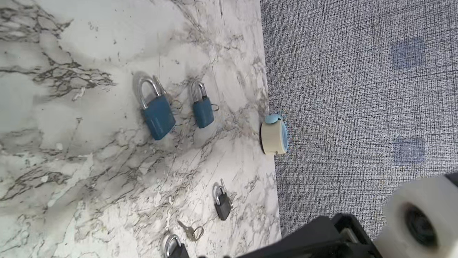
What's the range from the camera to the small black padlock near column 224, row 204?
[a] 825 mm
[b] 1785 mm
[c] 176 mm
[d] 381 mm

[d]

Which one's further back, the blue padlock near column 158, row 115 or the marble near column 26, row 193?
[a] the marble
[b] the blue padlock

[b]

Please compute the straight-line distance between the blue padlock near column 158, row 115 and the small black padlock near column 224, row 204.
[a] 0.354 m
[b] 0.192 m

[b]

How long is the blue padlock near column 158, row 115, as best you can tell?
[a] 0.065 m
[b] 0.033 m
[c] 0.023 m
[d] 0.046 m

[a]

